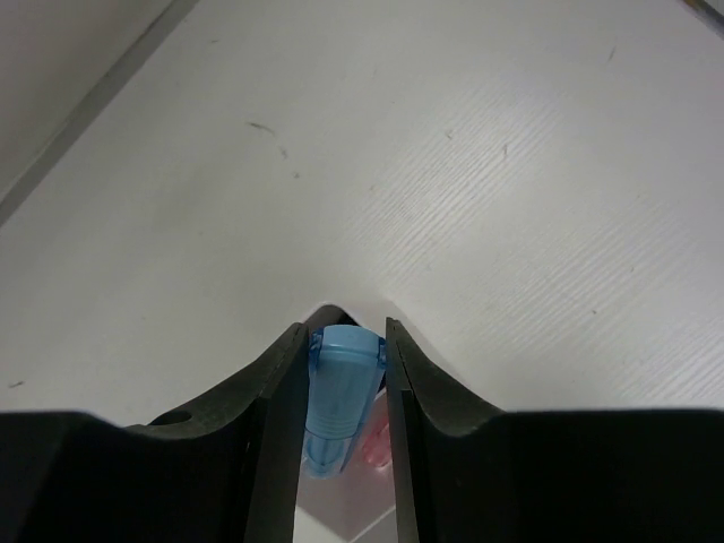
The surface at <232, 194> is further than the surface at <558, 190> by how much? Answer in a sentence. The camera's distance to the surface at <232, 194> is greater than its distance to the surface at <558, 190> by 5.1 centimeters.
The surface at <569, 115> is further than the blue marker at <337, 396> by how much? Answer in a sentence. The camera's distance to the surface at <569, 115> is greater than its distance to the blue marker at <337, 396> by 15.0 centimeters.
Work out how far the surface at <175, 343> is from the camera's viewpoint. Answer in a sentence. The photo places the surface at <175, 343> at a depth of 36.1 centimeters.
